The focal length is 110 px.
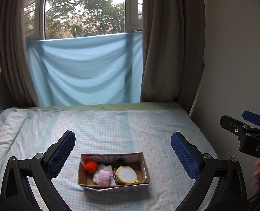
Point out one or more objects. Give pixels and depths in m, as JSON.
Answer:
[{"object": "cardboard box", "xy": [146, 173], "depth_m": 0.453}, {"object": "pink rolled cloth", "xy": [103, 177], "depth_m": 0.422}, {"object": "bed", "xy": [170, 127], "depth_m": 0.809}, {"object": "orange woolly ball", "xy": [90, 165], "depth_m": 0.484}, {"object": "blue cloth", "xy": [87, 69], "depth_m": 1.028}]

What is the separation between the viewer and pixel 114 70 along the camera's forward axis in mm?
1082

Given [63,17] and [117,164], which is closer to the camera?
[117,164]

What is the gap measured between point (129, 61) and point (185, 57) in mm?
542

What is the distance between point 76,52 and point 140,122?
0.859 meters

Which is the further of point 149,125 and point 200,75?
point 200,75

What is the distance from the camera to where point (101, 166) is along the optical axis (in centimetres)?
51.0

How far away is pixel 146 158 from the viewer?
0.610 metres

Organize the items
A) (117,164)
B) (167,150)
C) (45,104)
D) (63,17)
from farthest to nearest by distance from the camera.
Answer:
(45,104) → (63,17) → (167,150) → (117,164)

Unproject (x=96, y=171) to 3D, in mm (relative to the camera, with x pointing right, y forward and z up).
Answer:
(-161, 485, -334)

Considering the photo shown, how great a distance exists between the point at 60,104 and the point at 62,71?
16.90 inches

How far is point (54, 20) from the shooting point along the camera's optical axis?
27.49 inches

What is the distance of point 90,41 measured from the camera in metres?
0.889

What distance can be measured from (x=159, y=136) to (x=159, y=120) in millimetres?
159

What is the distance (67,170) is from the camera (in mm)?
495

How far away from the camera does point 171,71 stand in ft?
2.910

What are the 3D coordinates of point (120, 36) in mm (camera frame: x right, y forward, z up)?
(-77, 909, 630)

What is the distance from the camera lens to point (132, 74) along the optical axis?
3.727 ft
